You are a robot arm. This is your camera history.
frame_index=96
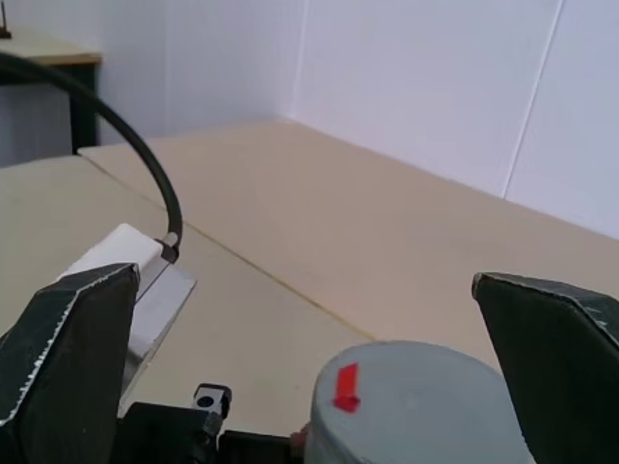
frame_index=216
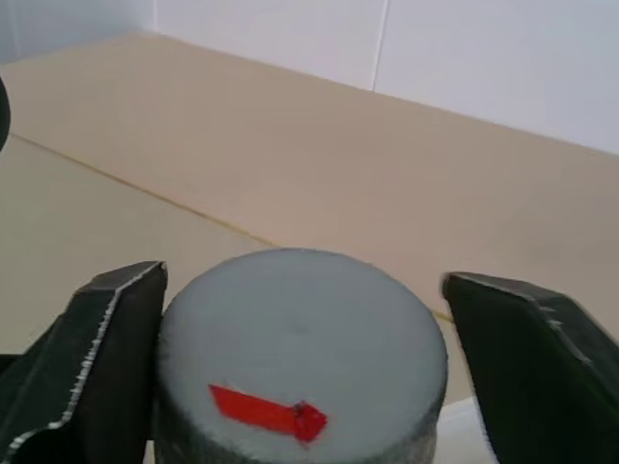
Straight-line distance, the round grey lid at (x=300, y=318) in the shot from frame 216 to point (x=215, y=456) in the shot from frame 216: 1 inch.
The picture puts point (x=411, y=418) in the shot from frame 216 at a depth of 3 inches.
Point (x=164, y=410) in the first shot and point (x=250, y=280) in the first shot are 12 inches apart.
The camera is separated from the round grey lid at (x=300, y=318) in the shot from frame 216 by 3 inches.
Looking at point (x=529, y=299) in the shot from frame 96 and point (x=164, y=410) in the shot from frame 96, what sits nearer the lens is point (x=529, y=299) in the shot from frame 96.
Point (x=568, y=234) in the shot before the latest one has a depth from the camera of 27 inches.
